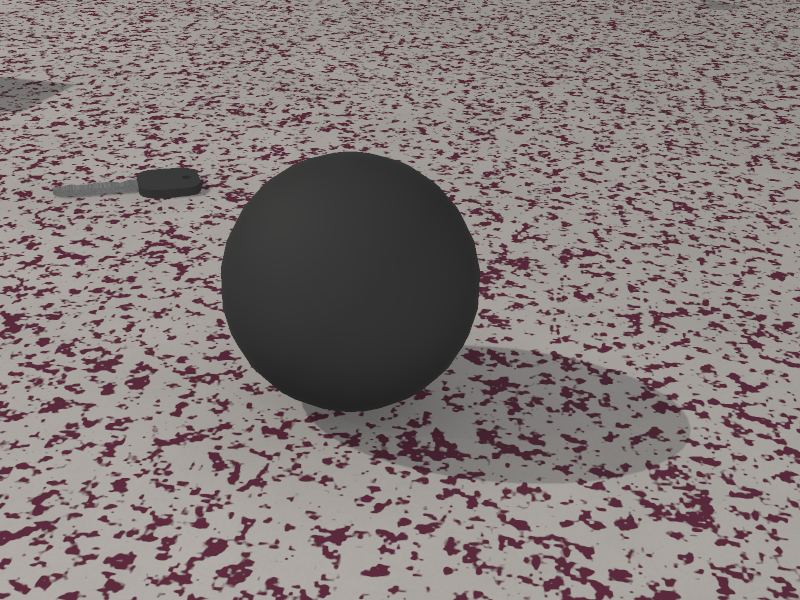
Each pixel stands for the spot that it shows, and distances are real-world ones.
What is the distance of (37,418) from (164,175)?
0.17 m

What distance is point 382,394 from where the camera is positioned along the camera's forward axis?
27.4 centimetres

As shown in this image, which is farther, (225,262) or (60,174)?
(60,174)

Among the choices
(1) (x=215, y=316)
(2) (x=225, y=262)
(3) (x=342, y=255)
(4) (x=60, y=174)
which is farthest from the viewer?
(4) (x=60, y=174)

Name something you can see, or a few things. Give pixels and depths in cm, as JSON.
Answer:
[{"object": "ball", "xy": [350, 281], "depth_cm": 25.7}]

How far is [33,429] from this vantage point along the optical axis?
0.28 meters

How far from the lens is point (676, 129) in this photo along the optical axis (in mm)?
531

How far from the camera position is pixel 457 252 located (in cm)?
27.2

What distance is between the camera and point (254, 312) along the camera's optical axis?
0.875ft

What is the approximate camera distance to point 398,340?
0.26 m

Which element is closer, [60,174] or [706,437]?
[706,437]

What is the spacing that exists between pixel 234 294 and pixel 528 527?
0.09 metres

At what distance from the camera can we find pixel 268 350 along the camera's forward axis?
26.9cm

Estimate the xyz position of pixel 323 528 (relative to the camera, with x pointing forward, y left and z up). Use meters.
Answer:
(0.252, 0.017, -0.051)

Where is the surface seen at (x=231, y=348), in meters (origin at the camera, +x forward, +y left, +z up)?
(0.326, 0.049, -0.014)

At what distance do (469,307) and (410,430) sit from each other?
3.7 cm

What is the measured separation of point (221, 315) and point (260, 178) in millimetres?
123

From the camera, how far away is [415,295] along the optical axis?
0.26 metres
